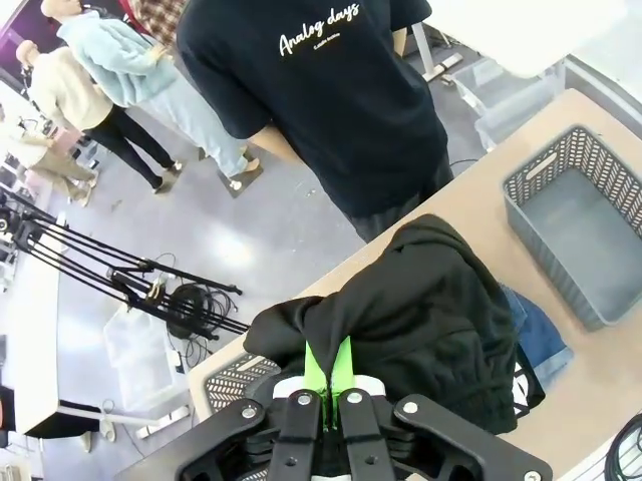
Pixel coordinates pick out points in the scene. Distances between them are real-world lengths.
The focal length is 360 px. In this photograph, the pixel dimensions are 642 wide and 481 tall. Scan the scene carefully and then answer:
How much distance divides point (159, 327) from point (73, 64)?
1.800m

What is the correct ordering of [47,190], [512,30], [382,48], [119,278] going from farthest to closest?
[47,190]
[119,278]
[512,30]
[382,48]

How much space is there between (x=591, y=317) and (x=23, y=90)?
353.5 cm

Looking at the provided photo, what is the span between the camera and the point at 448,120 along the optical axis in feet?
6.008

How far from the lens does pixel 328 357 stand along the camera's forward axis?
0.119 metres

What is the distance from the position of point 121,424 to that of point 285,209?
1.869 metres

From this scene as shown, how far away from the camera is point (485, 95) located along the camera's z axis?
69.68 inches

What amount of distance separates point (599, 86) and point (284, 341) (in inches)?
89.13

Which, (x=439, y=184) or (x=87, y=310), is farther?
(x=87, y=310)

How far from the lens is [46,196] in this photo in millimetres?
4163

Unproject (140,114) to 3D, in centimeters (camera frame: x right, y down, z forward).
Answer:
(-207.4, -148.2, 367.4)

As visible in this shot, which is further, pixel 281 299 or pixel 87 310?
pixel 87 310

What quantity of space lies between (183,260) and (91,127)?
1168mm

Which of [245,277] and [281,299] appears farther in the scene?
[245,277]

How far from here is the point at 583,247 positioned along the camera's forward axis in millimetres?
540

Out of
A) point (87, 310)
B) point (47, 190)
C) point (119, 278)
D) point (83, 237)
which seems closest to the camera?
point (83, 237)

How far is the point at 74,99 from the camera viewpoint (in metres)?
1.866

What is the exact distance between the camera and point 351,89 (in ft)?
1.995

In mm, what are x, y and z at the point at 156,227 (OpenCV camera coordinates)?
(-1283, -116, 2662)

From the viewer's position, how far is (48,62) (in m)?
1.609

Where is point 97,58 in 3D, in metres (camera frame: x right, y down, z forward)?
(-0.976, -0.808, 1.234)

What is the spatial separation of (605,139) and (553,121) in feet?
0.425

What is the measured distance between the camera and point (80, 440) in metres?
2.149
